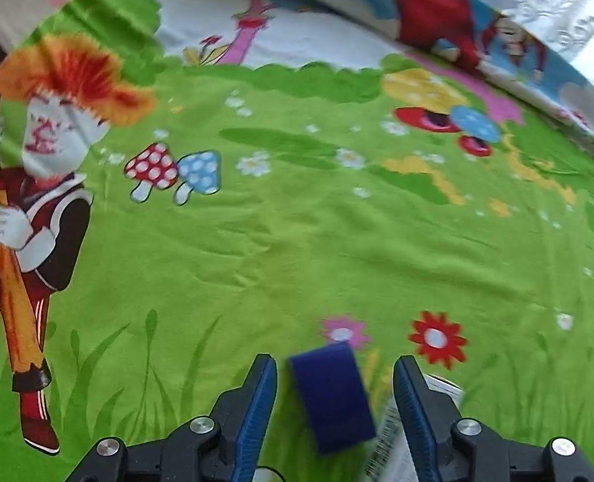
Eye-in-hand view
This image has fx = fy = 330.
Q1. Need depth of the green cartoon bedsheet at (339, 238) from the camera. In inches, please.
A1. The depth is 7.4 in.

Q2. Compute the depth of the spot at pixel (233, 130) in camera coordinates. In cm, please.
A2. I'd say 21.0 cm.

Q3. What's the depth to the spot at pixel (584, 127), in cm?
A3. It's roughly 29.2 cm from the lens.

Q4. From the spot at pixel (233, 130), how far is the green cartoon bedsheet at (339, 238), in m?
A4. Around 0.101 m.

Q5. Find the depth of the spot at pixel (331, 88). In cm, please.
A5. Around 24.2 cm.

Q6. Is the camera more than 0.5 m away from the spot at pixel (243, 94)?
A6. no

